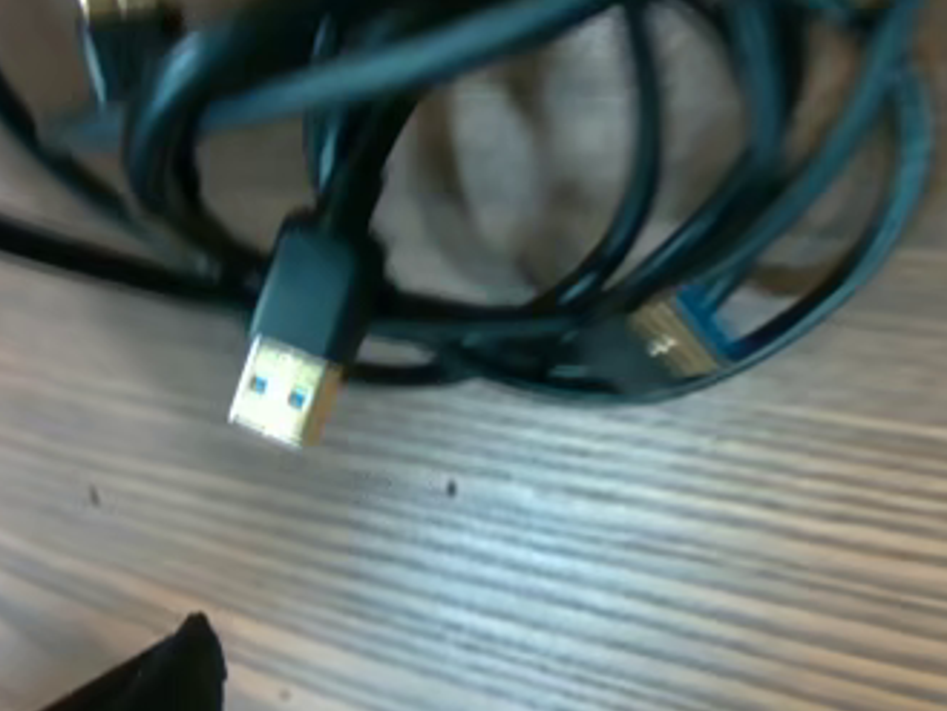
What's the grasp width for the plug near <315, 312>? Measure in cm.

I'd estimate 1.5 centimeters.

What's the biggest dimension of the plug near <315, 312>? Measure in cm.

Probably 3.0 centimeters.

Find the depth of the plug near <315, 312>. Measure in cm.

Roughly 12.6 centimeters.

